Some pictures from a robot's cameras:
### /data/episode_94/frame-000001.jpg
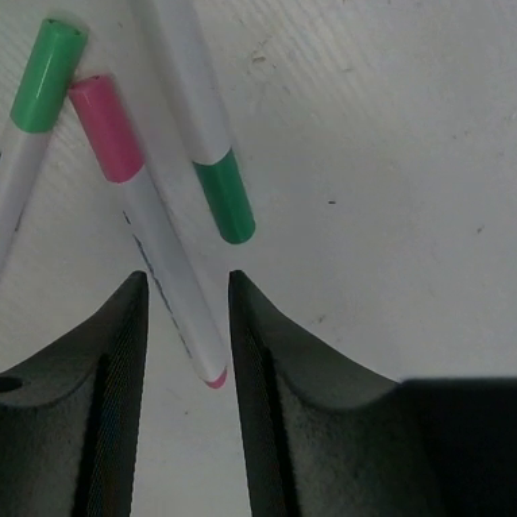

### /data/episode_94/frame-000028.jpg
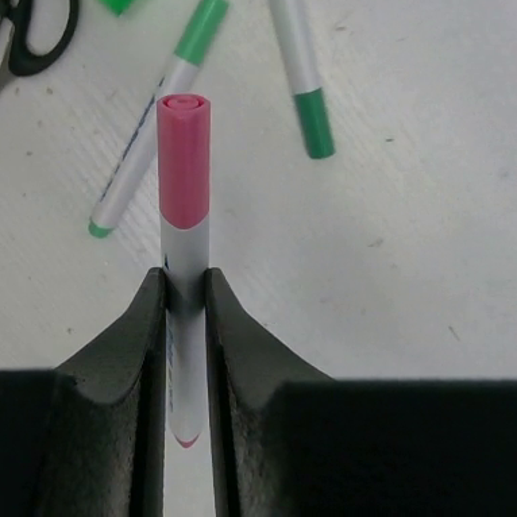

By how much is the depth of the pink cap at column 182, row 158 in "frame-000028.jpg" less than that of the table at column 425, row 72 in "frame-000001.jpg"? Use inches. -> 1.3 in
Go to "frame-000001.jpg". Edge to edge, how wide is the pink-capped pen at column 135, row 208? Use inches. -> 0.5 in
